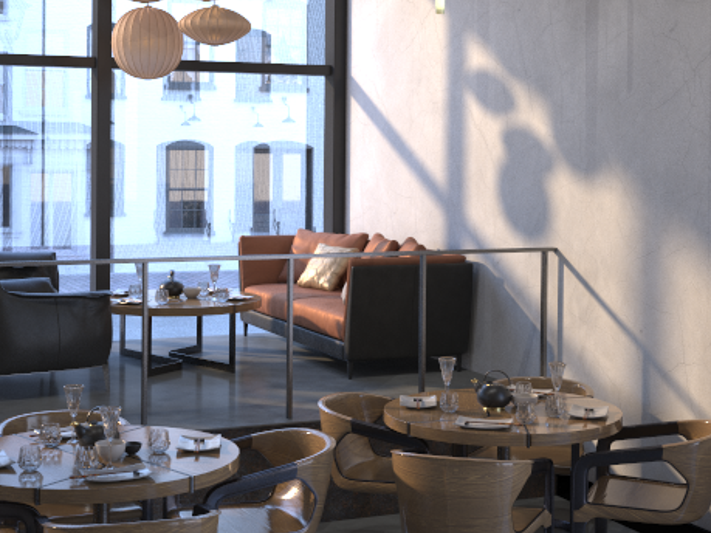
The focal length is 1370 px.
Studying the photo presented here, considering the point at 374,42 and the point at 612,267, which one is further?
the point at 374,42

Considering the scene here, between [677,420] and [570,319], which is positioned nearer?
[677,420]

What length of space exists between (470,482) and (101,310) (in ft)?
10.4

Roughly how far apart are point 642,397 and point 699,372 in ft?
1.68

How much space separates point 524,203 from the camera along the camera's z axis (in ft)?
26.5

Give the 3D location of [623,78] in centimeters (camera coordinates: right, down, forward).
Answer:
(140, -98, 708)

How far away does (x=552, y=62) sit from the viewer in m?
7.73

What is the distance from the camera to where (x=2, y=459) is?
5.32 metres

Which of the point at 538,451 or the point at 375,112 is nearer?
the point at 538,451

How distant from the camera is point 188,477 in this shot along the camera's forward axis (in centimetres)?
508

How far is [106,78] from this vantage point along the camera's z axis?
9.83 metres

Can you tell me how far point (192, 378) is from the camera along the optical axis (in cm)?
843

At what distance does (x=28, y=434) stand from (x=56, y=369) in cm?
197

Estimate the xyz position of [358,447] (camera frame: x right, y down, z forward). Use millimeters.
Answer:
(18, 876, 6788)

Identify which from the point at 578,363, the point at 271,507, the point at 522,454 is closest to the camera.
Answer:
the point at 271,507

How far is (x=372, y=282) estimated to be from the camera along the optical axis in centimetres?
833

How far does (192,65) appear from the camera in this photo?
1012 centimetres

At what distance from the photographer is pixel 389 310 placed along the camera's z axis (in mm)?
8415

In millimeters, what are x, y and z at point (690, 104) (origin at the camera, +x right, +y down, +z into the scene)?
(1623, -783, 6569)

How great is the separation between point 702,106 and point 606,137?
839 mm

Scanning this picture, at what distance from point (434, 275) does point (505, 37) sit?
1516mm

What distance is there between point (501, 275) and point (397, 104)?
188 centimetres

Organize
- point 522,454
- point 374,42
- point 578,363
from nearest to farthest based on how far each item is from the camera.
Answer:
point 522,454, point 578,363, point 374,42
